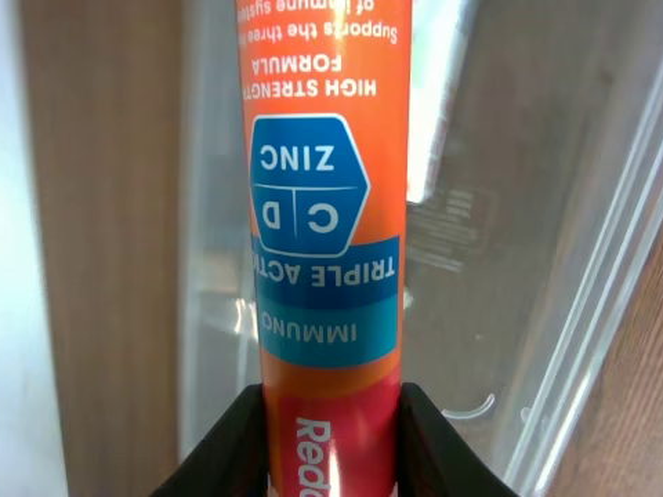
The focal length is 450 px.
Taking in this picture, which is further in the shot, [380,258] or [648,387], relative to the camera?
[648,387]

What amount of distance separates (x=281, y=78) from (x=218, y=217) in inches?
9.32

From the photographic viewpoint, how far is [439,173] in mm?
220

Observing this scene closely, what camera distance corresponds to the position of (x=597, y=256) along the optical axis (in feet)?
0.644

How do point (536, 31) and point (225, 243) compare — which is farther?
point (225, 243)

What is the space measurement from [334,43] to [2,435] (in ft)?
1.627

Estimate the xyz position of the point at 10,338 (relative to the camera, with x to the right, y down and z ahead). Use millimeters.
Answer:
(-281, 79, 393)

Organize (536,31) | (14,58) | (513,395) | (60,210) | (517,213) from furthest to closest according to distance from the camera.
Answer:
1. (60,210)
2. (14,58)
3. (513,395)
4. (517,213)
5. (536,31)

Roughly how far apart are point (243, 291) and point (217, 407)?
110 mm

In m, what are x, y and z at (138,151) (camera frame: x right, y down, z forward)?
(-0.137, -0.069, 0.320)

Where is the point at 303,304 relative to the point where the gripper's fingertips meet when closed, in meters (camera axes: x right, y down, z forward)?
(-0.005, -0.025, -0.020)

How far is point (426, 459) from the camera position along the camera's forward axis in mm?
65

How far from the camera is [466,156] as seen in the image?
0.698 ft

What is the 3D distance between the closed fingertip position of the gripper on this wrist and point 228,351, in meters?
0.245

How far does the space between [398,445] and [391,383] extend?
0.015 meters

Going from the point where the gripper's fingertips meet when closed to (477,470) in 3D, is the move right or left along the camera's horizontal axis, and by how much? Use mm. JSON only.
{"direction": "right", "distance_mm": 19}

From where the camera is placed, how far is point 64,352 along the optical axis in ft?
1.442

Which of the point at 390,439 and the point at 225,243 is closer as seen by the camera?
the point at 390,439

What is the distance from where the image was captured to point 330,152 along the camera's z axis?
0.070 meters

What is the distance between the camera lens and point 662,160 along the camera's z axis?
0.581ft

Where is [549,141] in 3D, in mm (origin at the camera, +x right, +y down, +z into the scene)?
(95, -47, 194)

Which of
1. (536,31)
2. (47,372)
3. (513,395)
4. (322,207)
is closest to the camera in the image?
(322,207)

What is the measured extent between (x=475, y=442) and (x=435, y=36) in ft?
0.693

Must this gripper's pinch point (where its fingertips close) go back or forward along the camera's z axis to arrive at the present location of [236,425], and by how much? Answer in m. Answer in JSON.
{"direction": "back", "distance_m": 0.021}

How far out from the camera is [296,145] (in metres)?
0.070

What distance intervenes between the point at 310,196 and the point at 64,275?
1.369 feet

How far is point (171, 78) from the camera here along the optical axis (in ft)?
0.945
